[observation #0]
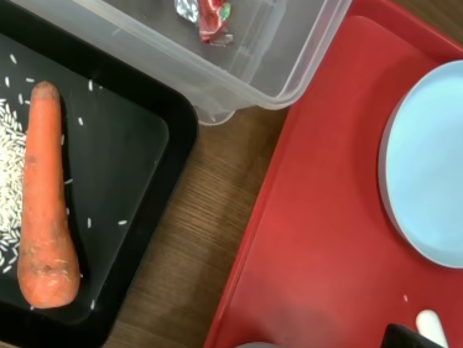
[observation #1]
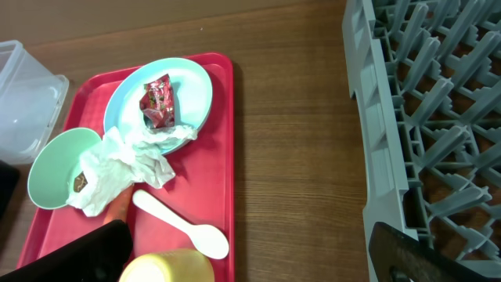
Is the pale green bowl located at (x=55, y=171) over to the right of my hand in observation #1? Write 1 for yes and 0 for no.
0
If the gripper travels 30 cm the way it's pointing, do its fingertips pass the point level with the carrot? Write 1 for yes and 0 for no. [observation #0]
1
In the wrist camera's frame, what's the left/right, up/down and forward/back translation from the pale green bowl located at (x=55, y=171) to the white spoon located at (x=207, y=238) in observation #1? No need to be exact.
24 cm to the right / 7 cm down / 8 cm back
